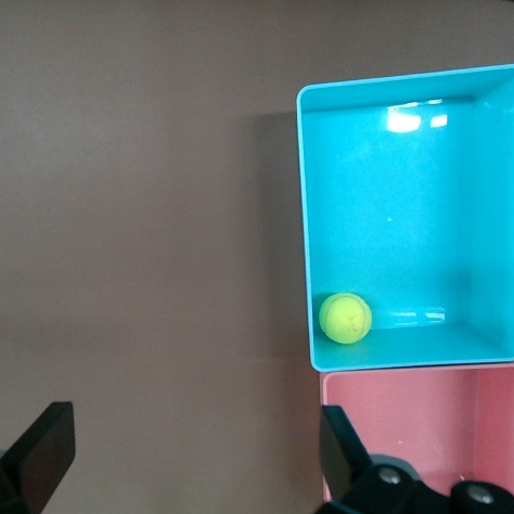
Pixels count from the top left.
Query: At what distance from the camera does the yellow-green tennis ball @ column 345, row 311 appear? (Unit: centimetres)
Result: I'd say 52.7 centimetres.
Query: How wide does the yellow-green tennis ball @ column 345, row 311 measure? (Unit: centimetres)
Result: Approximately 6.5 centimetres.
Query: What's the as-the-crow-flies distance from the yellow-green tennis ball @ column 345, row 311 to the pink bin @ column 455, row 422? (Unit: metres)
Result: I get 0.257 metres.
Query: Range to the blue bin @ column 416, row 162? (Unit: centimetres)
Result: Close to 54.0 centimetres.
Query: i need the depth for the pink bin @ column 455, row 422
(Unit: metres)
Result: It's 0.599 metres away.
